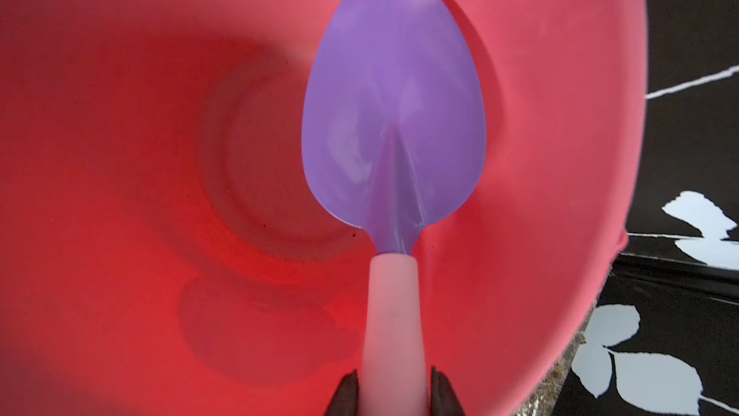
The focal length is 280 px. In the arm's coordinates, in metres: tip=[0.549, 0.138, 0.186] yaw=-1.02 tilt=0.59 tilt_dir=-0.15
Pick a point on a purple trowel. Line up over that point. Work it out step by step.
Purple trowel: at (393, 102)
Going straight down, the gripper lands at: (390, 386)
Offset right in the picture: about 0.009 m
Offset up in the picture: about 0.098 m
Picture right, in the arm's axes = (cos(yaw), sin(yaw)) = (cos(-1.02), sin(-1.02)) = (0.523, -0.852)
Picture up, in the arm's axes = (-sin(yaw), cos(yaw)) = (0.852, 0.523)
Move = offset right * picture right + offset up * picture up = 0.009 * (0.523, -0.852) + 0.098 * (0.852, 0.523) = (0.088, 0.044) m
New position = tip + move = (0.549, 0.138) + (0.088, 0.044) = (0.637, 0.182) m
Length of the move = sqrt(0.088^2 + 0.044^2) = 0.098 m
Lined up before the move (within 0.02 m)? 0.098 >= 0.02, so no
